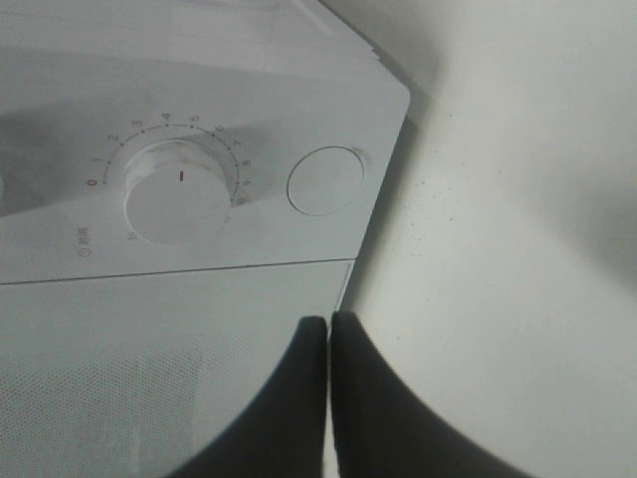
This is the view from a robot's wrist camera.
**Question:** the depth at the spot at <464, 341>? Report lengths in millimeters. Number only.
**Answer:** 194

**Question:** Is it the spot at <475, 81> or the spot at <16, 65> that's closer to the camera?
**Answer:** spot at <16, 65>

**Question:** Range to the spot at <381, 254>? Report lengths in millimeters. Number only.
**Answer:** 255

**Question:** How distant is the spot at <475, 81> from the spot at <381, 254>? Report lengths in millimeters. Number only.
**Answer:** 98

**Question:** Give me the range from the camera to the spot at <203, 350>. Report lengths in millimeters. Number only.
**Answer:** 243

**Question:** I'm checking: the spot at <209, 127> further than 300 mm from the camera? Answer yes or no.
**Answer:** no

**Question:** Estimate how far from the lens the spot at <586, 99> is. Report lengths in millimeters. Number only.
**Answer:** 146

